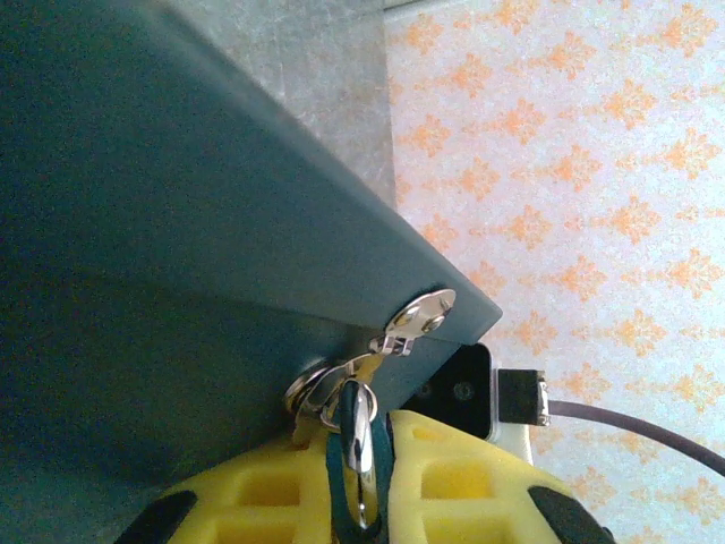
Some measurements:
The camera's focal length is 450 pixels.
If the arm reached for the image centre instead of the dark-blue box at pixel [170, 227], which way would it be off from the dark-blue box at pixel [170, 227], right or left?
right
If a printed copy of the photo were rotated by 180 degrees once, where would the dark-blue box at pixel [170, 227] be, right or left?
right
